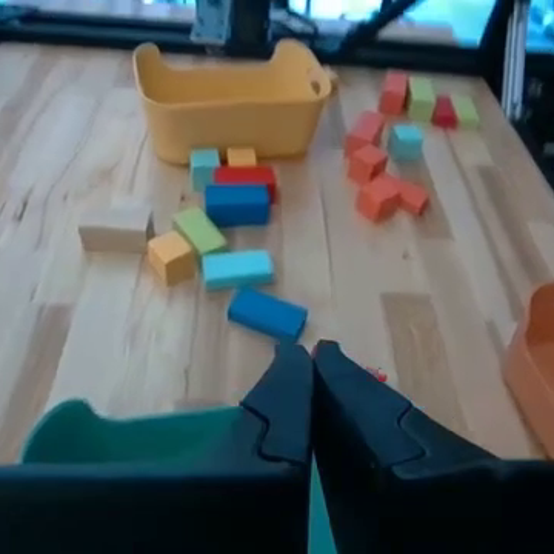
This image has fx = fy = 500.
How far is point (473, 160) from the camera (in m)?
0.599
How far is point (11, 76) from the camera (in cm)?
64.5
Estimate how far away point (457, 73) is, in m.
0.748
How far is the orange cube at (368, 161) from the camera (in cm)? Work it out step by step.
Actual size: about 4.3 cm
Endpoints: (352, 178), (381, 149)
Apparent size = sqrt((381 - 352)^2 + (178 - 149)^2) = 41 px
Depth = focal length * actual size / apparent size = 500 * 4.3 / 41 = 52.4 cm
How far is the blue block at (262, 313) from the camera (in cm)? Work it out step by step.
Actual size: about 6.3 cm
Endpoints: (230, 302), (303, 328)
Apparent size = sqrt((303 - 230)^2 + (328 - 302)^2) = 77 px
Depth = focal length * actual size / apparent size = 500 * 6.3 / 77 = 40.9 cm
